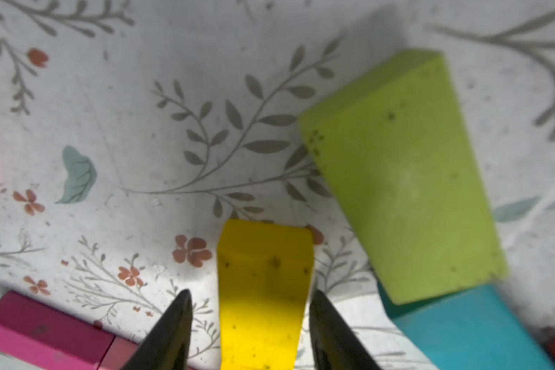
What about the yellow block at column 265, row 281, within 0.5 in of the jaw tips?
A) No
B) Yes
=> A)
